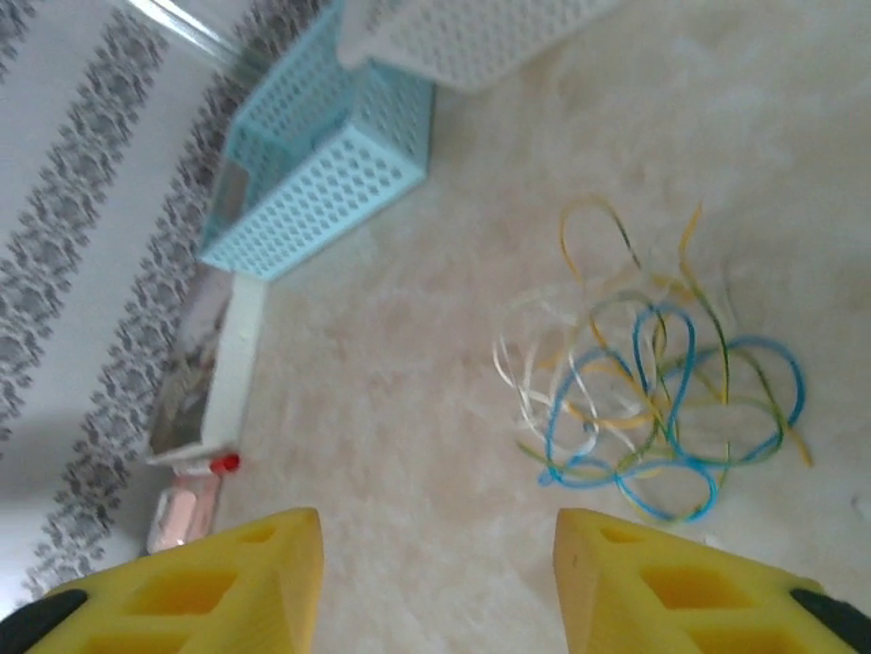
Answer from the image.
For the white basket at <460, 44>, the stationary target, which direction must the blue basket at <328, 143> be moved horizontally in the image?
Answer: Right
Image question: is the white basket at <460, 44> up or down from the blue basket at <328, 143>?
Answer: Up
